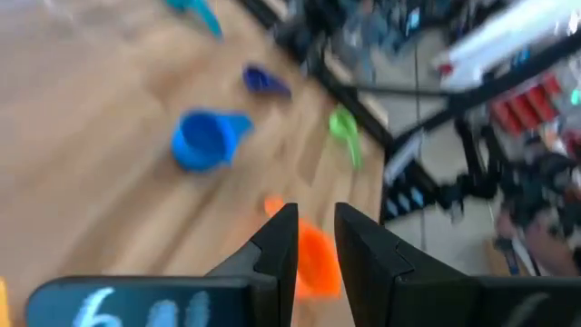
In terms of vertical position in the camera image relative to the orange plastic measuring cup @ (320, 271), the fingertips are further up.
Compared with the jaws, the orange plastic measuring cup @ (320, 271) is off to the right.
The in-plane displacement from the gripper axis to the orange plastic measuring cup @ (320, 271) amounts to 2.7 centimeters right and 22.4 centimeters down.
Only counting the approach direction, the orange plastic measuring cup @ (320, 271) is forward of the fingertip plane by 24.2 centimeters.
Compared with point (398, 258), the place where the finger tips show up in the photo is higher.
